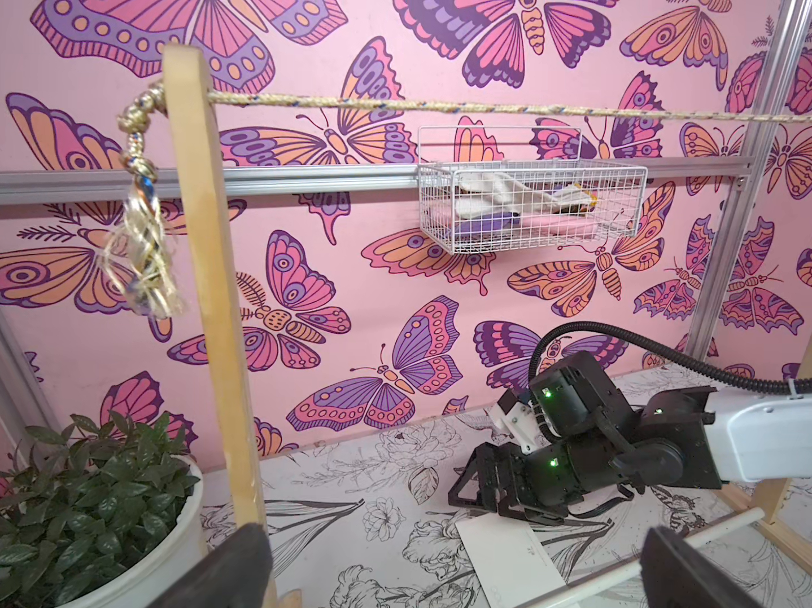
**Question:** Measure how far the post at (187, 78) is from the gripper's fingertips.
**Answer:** 16.8 centimetres.

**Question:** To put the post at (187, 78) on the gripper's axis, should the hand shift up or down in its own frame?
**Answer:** Up.

